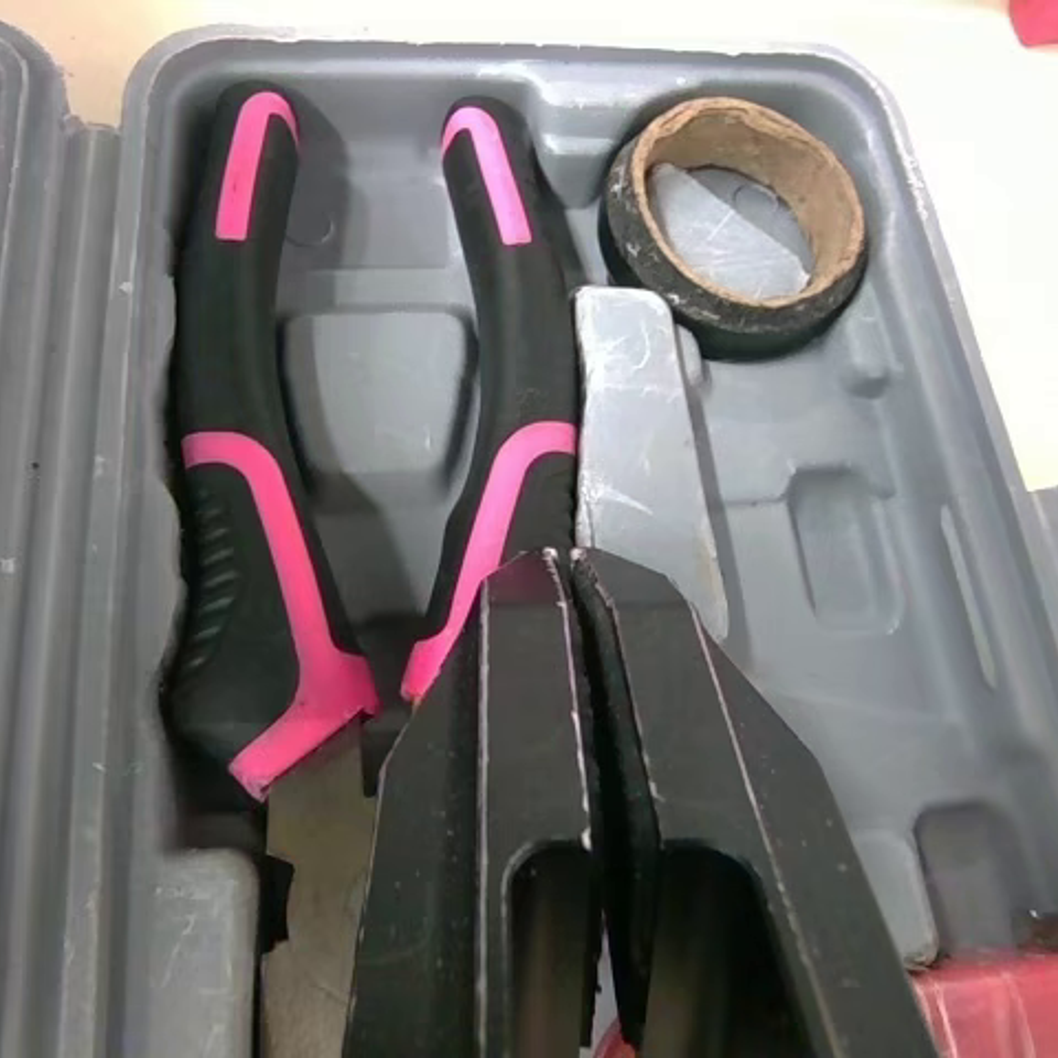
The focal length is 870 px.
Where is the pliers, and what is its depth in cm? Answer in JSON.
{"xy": [272, 673], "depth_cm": 9.9}
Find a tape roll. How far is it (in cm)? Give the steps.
Position in the image: (728, 133)
Endpoints: (636, 139), (835, 309)
Size in pixels = √((835 − 636)² + (309 − 139)²) = 262 px
Physical size ≈ 4.0 cm
Depth = focal length × physical size / size in pixels = 870 × 4.0 / 262 = 13.3 cm
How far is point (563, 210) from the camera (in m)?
0.137
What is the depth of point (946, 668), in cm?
12.0
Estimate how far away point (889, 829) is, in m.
0.111
